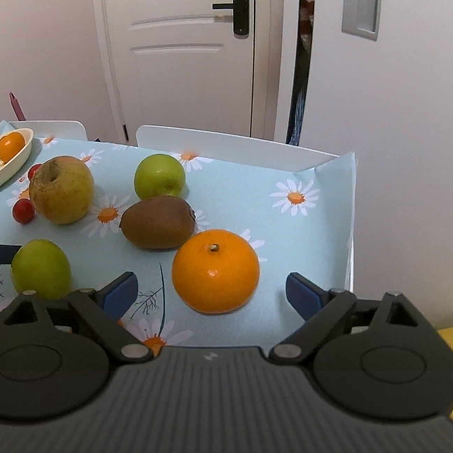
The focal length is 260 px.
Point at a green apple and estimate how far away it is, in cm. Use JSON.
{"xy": [159, 175], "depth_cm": 24.3}
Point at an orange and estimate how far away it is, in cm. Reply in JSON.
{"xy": [215, 269], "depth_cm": 16.3}
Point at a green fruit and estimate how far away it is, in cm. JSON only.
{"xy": [41, 268], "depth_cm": 16.3}
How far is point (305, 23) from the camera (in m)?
0.238
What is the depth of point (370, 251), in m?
0.442
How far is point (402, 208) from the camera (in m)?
0.350
